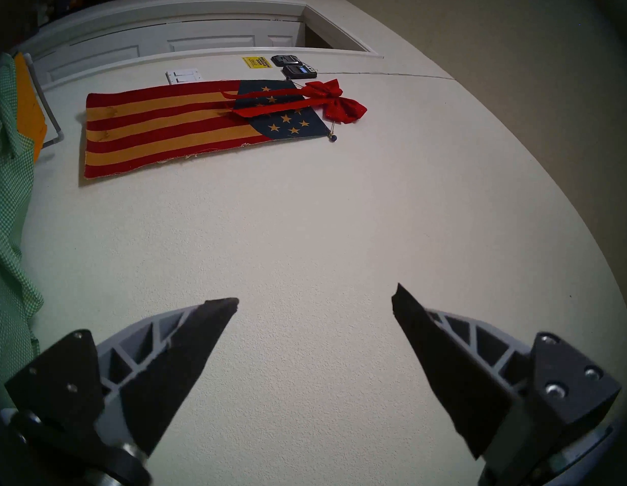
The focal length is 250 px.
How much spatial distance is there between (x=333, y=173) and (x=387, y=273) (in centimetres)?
32.9

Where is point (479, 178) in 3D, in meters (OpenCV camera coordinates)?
(0.684, -0.264, 0.943)

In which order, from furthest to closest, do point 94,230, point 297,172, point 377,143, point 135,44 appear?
1. point 135,44
2. point 377,143
3. point 297,172
4. point 94,230

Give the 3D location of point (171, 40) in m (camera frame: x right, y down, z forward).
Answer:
(-0.898, -1.275, 1.284)

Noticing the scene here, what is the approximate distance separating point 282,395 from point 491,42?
1999 mm

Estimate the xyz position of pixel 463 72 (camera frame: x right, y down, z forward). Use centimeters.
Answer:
(98.6, -111.5, 139.7)

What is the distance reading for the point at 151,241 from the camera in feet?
1.63

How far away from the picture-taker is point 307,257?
22.71 inches

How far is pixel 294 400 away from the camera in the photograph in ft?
1.43

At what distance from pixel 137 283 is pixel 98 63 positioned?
64.07 inches

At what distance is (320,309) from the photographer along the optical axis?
20.75 inches

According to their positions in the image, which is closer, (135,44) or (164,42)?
(135,44)

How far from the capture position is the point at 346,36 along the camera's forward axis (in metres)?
1.39

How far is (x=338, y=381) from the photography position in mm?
470

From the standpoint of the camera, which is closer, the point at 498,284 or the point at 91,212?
the point at 91,212

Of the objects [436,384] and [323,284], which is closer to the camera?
[436,384]

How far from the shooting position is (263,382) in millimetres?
436

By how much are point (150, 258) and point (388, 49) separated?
178.9 centimetres

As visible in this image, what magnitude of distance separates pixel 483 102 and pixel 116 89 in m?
1.92

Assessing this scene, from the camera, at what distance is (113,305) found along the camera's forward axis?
0.42 meters

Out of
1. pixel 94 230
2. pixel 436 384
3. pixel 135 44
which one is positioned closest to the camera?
pixel 436 384

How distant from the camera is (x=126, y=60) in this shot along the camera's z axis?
744 millimetres

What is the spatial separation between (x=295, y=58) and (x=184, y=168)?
0.80m
